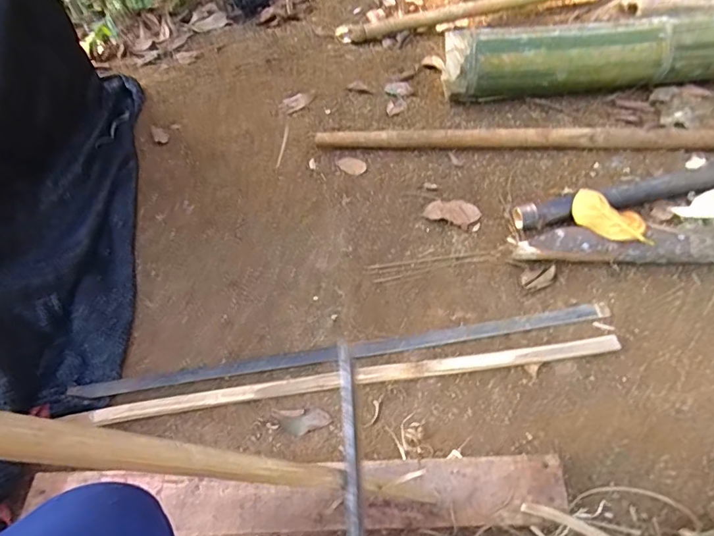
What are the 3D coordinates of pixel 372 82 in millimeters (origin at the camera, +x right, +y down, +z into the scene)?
(39, -459, 1189)

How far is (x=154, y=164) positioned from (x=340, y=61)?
56.4 centimetres

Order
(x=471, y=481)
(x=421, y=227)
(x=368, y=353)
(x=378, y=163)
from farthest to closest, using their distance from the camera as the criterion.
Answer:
1. (x=378, y=163)
2. (x=421, y=227)
3. (x=368, y=353)
4. (x=471, y=481)

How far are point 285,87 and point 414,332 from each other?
740 mm

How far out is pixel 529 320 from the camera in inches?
31.80

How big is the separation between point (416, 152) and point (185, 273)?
541 mm

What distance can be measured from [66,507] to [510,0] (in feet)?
4.800

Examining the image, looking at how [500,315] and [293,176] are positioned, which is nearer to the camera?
[500,315]

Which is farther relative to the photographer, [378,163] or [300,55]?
[300,55]

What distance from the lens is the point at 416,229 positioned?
938 mm

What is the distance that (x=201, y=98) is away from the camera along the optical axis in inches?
47.07

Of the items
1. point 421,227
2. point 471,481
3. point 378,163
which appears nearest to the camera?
point 471,481

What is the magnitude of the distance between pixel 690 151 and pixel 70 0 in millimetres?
1970

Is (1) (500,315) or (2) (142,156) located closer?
(1) (500,315)

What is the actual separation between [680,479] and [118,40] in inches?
69.08

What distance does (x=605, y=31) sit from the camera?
103.3 centimetres

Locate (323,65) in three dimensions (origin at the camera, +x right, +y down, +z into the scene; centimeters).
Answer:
(-8.9, -53.5, 126.9)

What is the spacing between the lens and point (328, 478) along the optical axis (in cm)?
41.6

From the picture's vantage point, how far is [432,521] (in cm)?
62.5

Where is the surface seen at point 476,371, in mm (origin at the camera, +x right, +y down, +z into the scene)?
(192, 166, 768)

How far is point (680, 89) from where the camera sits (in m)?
1.113

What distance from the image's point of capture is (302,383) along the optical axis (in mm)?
766

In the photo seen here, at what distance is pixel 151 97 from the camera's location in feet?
3.939
